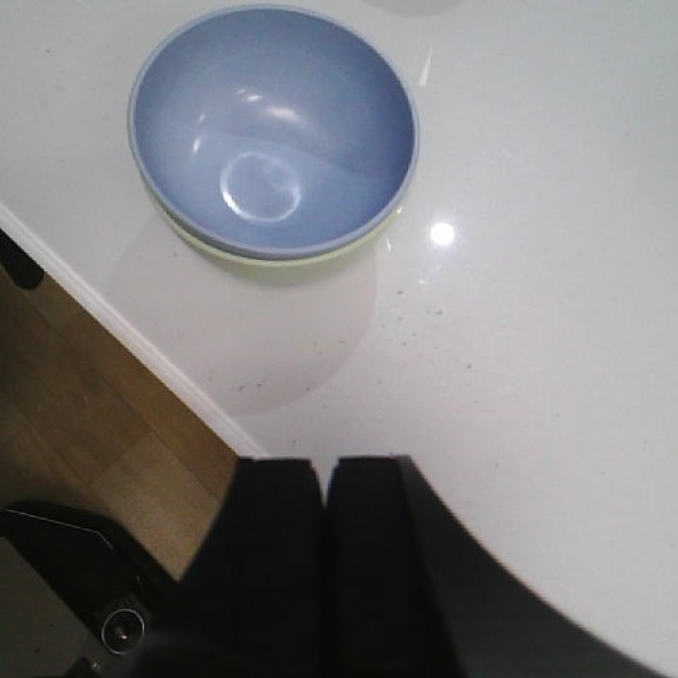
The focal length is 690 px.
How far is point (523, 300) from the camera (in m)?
0.37
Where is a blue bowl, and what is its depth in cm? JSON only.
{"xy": [274, 126], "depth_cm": 37.9}
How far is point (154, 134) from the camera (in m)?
0.33
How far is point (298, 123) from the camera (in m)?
0.38
